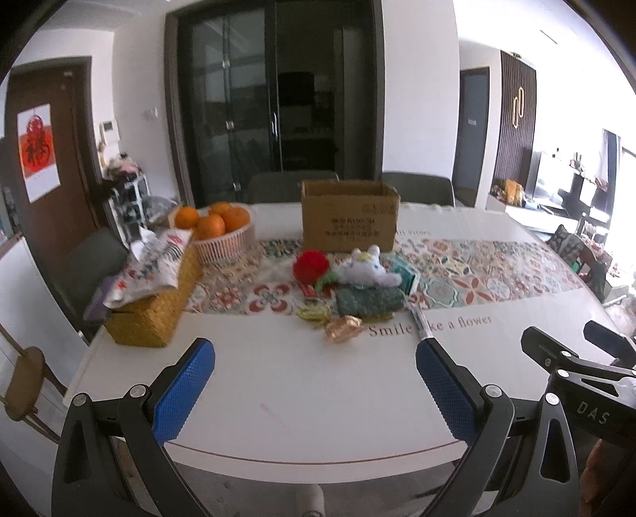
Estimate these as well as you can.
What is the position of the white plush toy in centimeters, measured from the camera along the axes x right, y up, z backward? (9.8, 0.0, -47.3)
